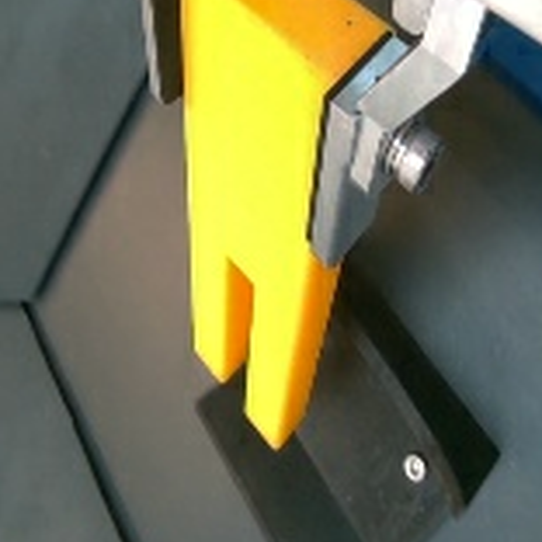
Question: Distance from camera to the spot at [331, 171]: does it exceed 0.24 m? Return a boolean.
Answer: False

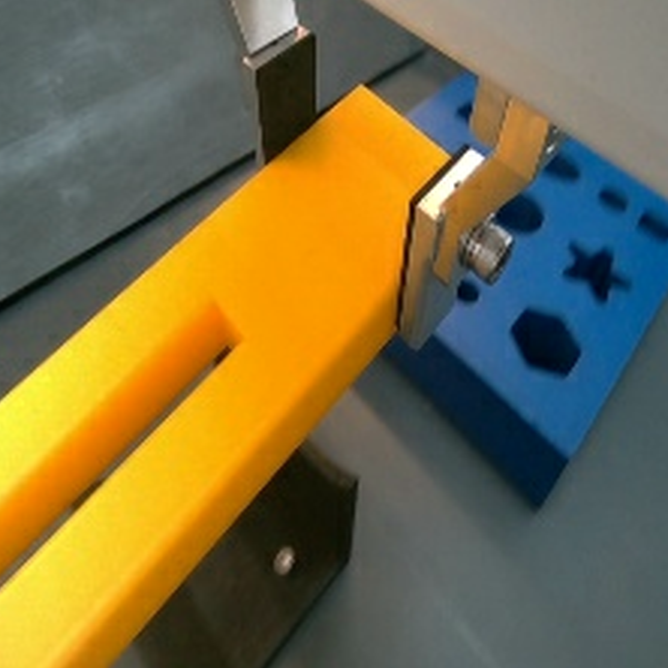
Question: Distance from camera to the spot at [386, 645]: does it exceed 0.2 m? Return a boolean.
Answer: True

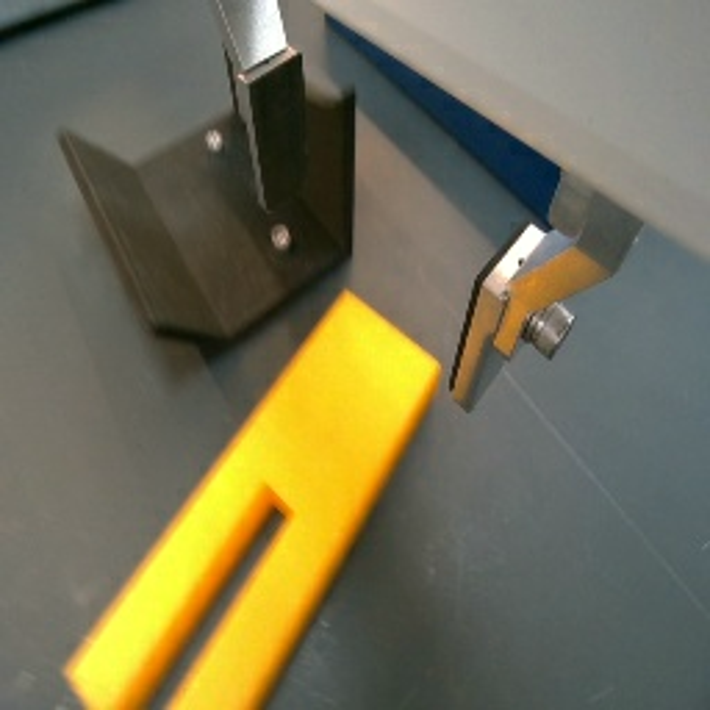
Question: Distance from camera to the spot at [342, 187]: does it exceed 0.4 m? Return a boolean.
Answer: False

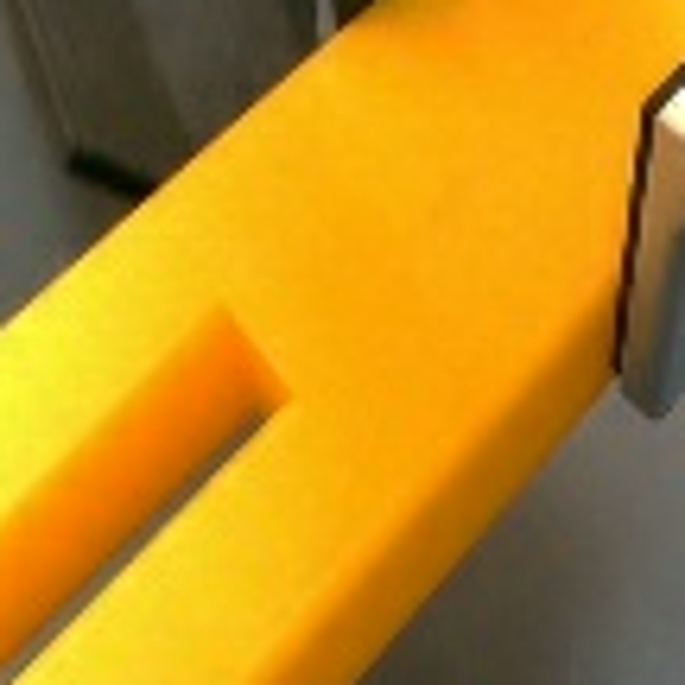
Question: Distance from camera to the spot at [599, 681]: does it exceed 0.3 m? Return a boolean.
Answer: False

